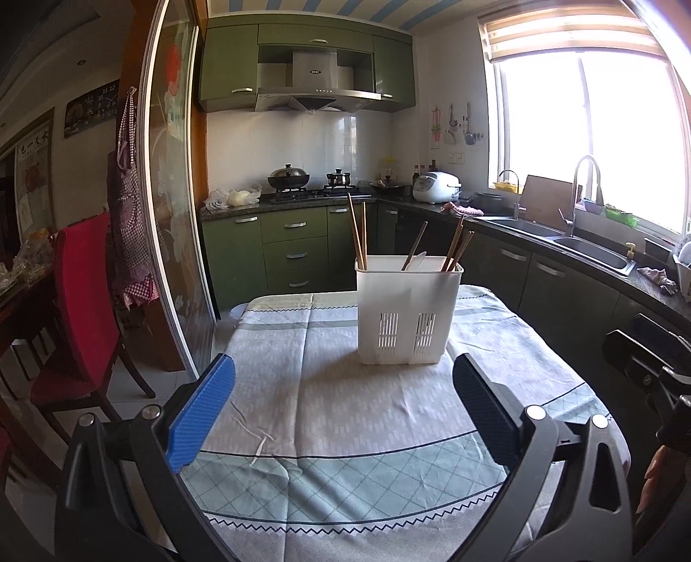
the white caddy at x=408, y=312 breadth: 0.137 meters
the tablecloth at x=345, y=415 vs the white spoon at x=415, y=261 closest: the tablecloth
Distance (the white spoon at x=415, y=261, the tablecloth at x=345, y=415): 0.240 meters
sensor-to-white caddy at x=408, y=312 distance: 0.357 meters
